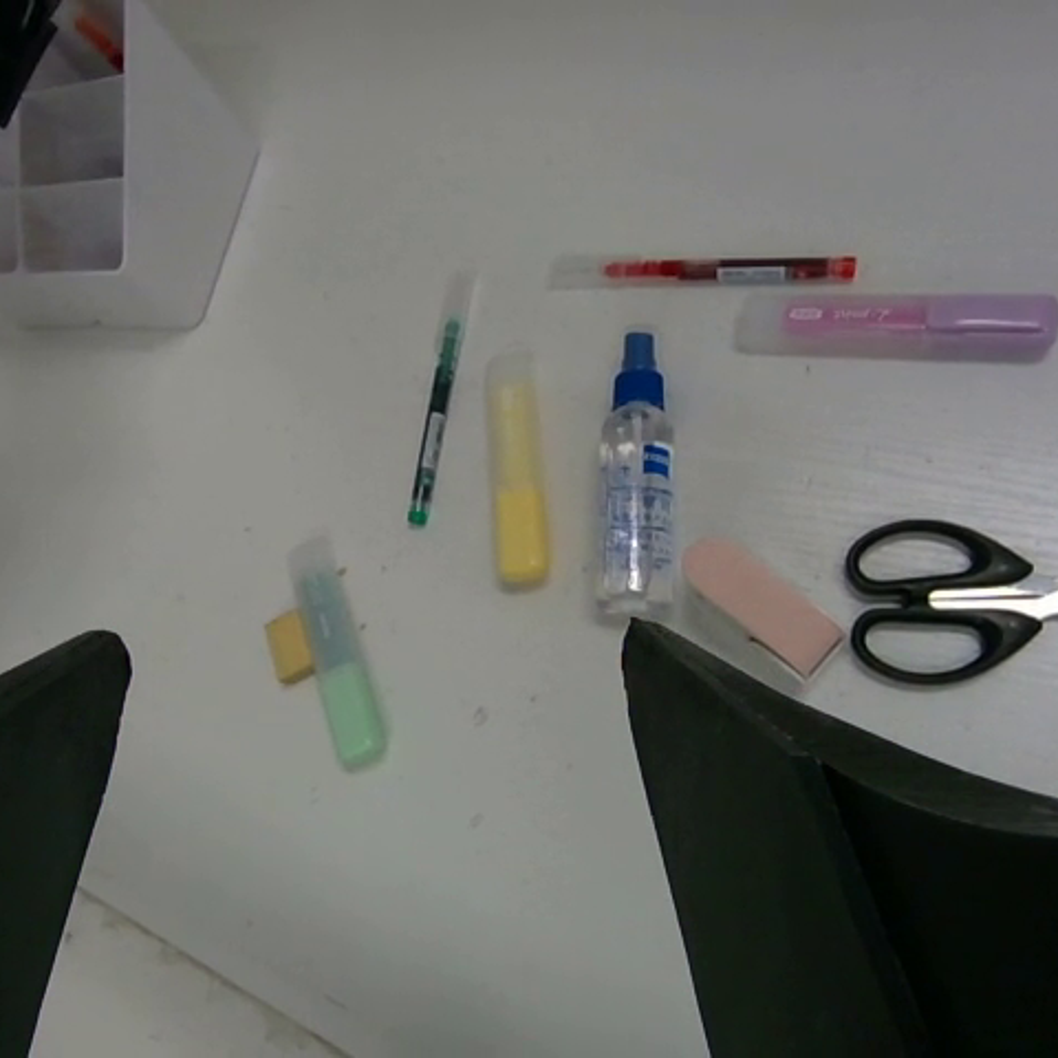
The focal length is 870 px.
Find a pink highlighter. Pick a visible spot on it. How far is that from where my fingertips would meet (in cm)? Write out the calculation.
Where the fingertips would meet: at (372, 648), depth ≈ 14.9 cm
Pink highlighter: at (803, 325), depth ≈ 37.5 cm
Forward = object depth − fingertip depth = 37.5 − 14.9 = 22.6 cm
Right of the fingertips ≈ 17.9 cm
Down from the fingertips ≈ -11.0 cm
Total distance = √(forward² + right² + down²) = √(22.6² + 17.9² + (-11.0)²) = 30.9 cm
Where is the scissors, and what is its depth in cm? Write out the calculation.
Pixel: (995, 600)
Opposite edges: (975, 532), (975, 675)
Apparent size = 675 − 532 = 143 px
Actual size ≈ 5.4 cm
Distance = focal length × actual size / apparent size = 870 × 5.4 / 143 = 32.9 cm
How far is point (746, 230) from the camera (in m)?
0.410
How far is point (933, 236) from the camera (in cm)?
37.1
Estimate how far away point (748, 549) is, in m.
0.369
